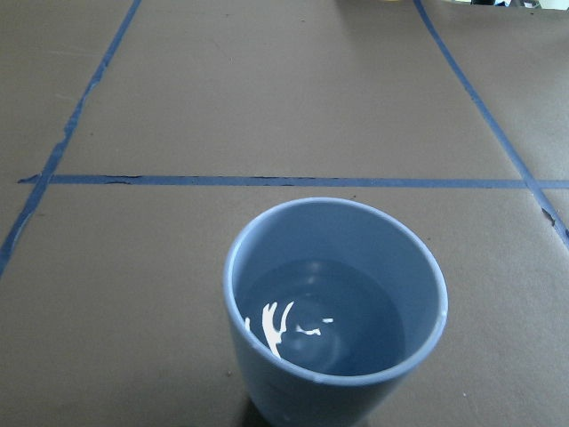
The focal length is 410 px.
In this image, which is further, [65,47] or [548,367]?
[65,47]

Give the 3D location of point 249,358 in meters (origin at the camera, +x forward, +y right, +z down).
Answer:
(0.147, -0.013, 0.053)

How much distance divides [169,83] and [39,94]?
12.4 cm

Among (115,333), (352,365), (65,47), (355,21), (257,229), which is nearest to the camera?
(257,229)

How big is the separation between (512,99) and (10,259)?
49.1 cm

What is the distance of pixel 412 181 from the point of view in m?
0.346

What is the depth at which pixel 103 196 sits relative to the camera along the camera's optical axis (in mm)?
311

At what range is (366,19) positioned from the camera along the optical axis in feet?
1.879

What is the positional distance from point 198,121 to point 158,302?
0.635 feet

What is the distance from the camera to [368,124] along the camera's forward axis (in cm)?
40.1

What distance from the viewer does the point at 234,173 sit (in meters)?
0.339

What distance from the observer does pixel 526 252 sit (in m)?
0.301

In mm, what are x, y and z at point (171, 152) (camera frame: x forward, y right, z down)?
(352, -98, -51)

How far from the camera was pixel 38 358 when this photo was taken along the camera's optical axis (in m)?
0.224

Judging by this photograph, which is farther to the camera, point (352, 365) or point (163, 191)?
point (163, 191)

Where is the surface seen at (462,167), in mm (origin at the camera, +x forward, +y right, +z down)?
(364, 157, -39)

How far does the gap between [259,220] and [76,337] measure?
14.6 cm

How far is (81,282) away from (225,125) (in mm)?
191

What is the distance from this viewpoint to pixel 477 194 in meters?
0.341

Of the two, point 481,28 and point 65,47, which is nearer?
point 65,47

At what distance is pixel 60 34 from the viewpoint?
1.599ft

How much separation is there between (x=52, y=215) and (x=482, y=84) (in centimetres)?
45.5

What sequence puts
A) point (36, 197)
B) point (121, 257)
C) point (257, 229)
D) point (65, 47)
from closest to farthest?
point (257, 229) → point (121, 257) → point (36, 197) → point (65, 47)
